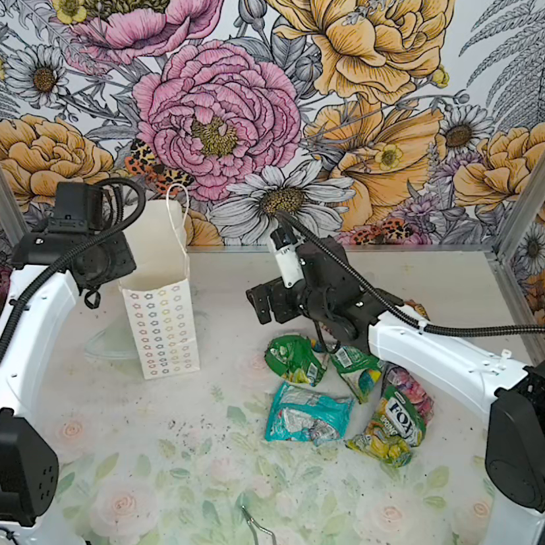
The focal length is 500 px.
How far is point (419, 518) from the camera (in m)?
0.838
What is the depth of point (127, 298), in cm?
80.8
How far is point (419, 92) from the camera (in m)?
0.972
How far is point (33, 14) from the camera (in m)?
0.861
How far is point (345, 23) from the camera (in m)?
0.876
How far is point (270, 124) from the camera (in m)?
1.019
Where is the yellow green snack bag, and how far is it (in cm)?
(403, 412), 85.0 cm
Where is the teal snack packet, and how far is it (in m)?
(296, 414), 0.903 m
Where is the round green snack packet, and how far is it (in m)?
(290, 356), 0.971 m
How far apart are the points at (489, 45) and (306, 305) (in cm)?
59.7
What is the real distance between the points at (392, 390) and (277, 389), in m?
0.223
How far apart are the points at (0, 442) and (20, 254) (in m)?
0.223
